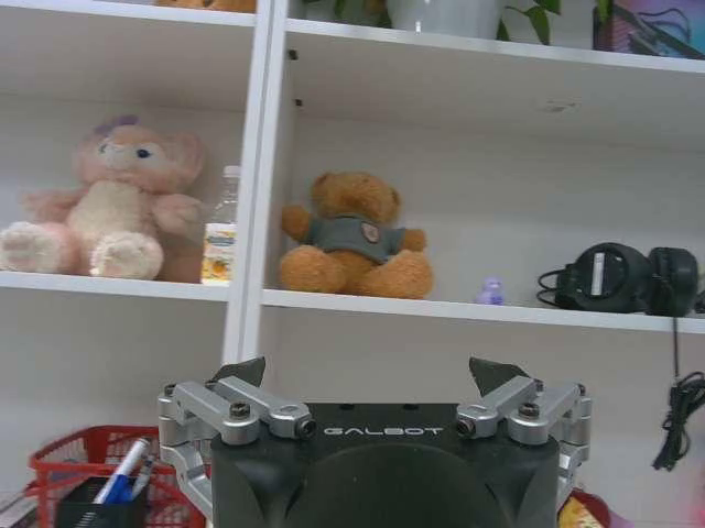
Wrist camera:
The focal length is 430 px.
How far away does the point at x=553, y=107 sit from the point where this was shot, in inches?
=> roughly 26.6 inches
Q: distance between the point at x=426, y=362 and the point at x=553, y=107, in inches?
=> roughly 18.3 inches
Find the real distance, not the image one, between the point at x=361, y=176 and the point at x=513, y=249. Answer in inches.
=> roughly 12.4 inches
